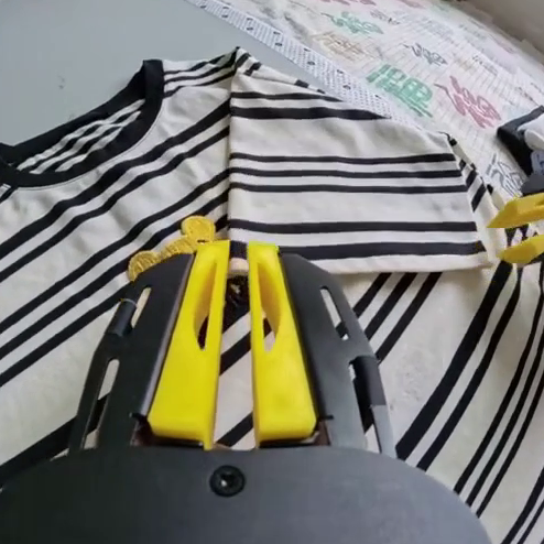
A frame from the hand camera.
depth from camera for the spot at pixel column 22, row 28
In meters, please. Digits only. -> 0.514
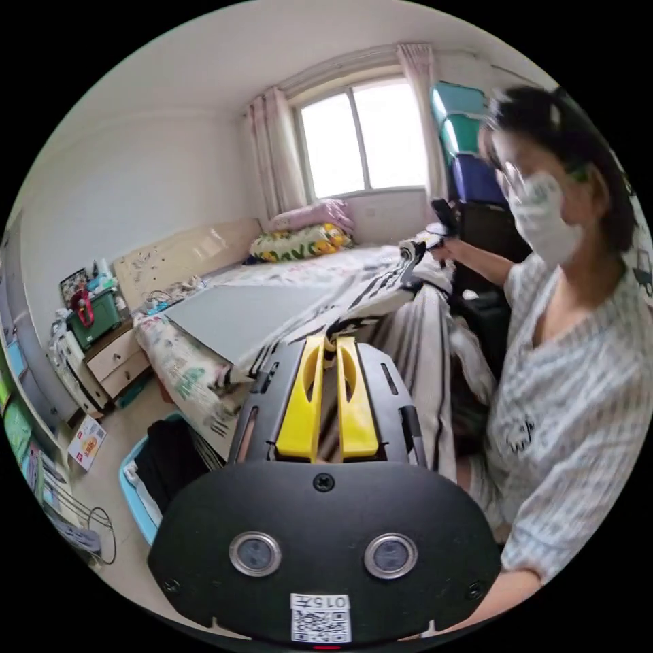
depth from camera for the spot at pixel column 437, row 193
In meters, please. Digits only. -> 1.679
